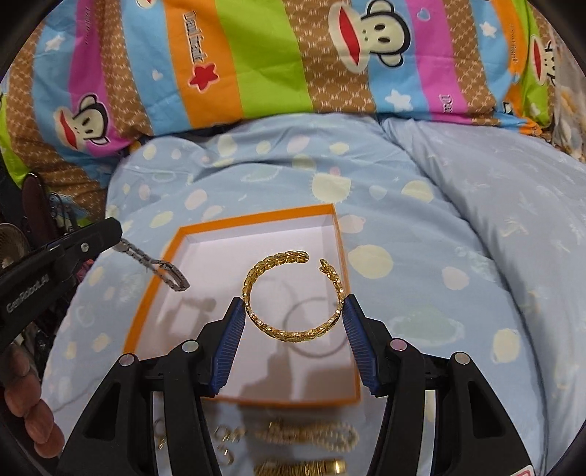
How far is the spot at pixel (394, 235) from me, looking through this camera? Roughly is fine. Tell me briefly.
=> 241 millimeters.
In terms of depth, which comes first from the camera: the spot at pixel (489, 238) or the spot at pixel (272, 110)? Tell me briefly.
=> The spot at pixel (489, 238) is nearer.
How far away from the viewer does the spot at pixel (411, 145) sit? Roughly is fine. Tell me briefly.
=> Its depth is about 354 millimeters.
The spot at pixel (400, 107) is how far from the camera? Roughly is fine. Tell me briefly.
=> 409 millimeters from the camera.
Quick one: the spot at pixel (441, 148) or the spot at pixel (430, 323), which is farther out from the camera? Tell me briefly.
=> Farther: the spot at pixel (441, 148)
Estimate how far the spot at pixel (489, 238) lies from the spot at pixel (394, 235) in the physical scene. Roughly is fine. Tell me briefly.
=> Straight line: 118 millimeters.
